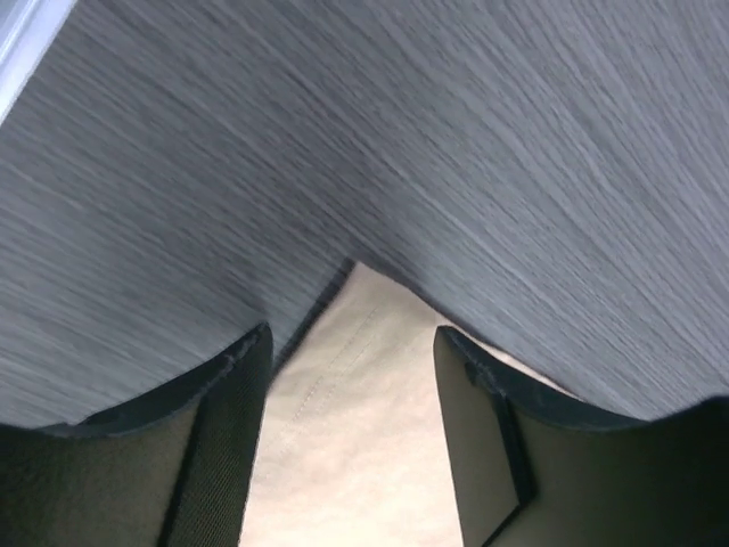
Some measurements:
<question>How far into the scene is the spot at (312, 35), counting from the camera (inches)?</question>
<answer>The camera is 5 in from the spot at (312, 35).</answer>
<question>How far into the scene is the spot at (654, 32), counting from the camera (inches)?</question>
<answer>The camera is 5 in from the spot at (654, 32).</answer>
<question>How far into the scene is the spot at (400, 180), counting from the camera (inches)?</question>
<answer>The camera is 6 in from the spot at (400, 180).</answer>
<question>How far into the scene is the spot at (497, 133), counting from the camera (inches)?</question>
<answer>The camera is 6 in from the spot at (497, 133).</answer>
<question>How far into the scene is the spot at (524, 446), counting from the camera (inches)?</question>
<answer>The camera is 3 in from the spot at (524, 446).</answer>
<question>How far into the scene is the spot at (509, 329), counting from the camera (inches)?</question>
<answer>The camera is 7 in from the spot at (509, 329).</answer>
